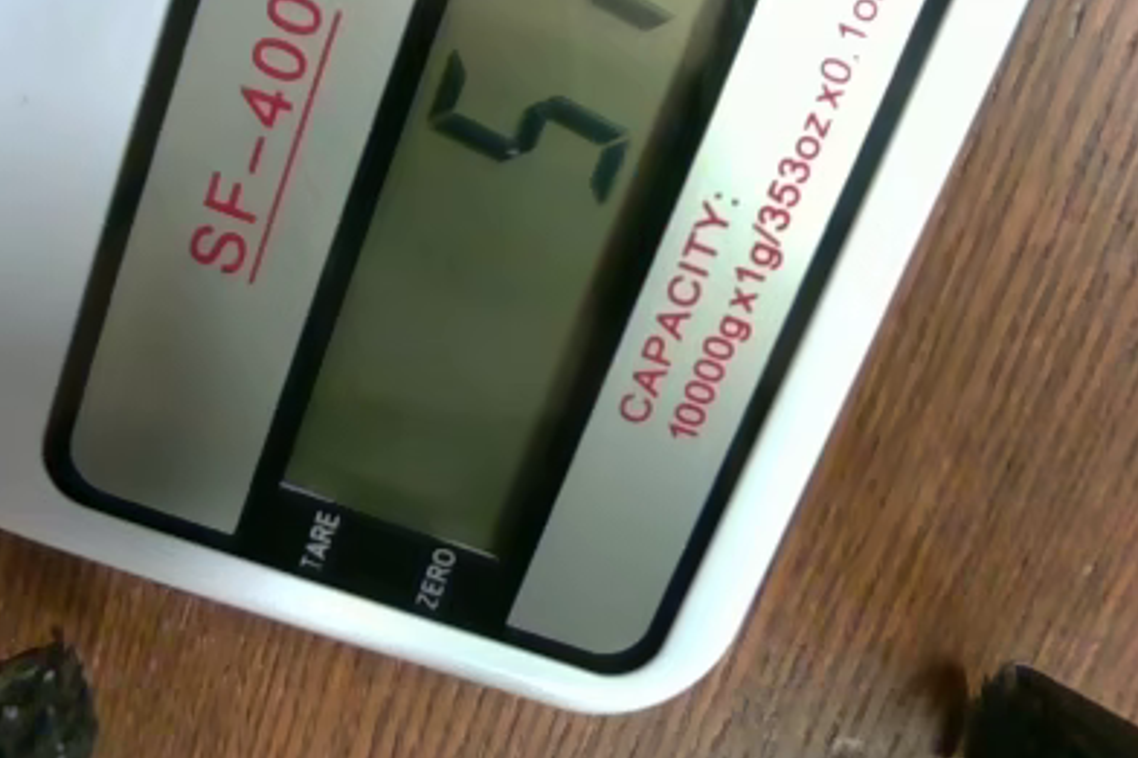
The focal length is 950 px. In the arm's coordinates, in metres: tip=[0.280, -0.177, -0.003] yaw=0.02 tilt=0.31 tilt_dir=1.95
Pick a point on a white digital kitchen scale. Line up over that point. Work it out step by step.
White digital kitchen scale: pixel (303, 239)
Going straight down, the gripper lands at: (546, 677)
Error right in the image ≈ -0.017 m
Error up in the image ≈ 0.047 m
Image right, in the arm's axes = (cos(yaw), sin(yaw)) = (cos(0.02), sin(0.02)) = (1.000, 0.020)
Image up, in the arm's axes = (-sin(yaw), cos(yaw)) = (-0.020, 1.000)
Move = error right × image right + error up × image up = -0.017 × (1.000, 0.020) + 0.047 × (-0.020, 1.000) = (-0.018, 0.047) m
Goal = tip + move = (0.280, -0.177) + (-0.018, 0.047) = (0.262, -0.130) m
Length of the move = √((-0.018)² + 0.047²) = 0.050 m
Lined up before moving (within 0.02 m)? 0.050 ≥ 0.02, so no
